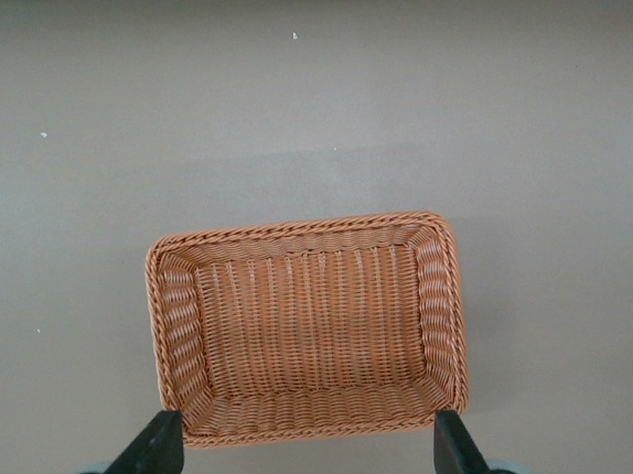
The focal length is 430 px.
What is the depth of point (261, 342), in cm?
52.8
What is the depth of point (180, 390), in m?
0.485
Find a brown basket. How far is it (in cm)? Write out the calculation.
Position in the image: (300, 226)
Opposite edges: (153, 343), (462, 315)
Size in pixels = √((462 − 153)² + (343 − 315)²) = 310 px
True size ≈ 33.9 cm
Depth = focal length × true size ÷ size in pixels = 430 × 33.9 ÷ 310 = 47.0 cm
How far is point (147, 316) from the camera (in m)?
0.530
